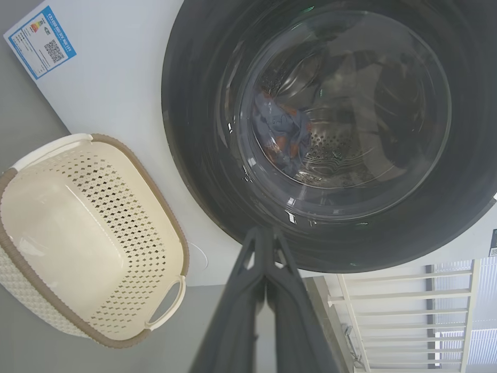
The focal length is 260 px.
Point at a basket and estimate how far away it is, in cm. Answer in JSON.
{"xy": [73, 235], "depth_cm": 44.2}
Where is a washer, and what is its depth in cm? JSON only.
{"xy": [385, 195], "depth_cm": 40.2}
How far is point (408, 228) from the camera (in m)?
0.387
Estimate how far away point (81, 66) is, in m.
0.376
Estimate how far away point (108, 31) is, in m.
0.343
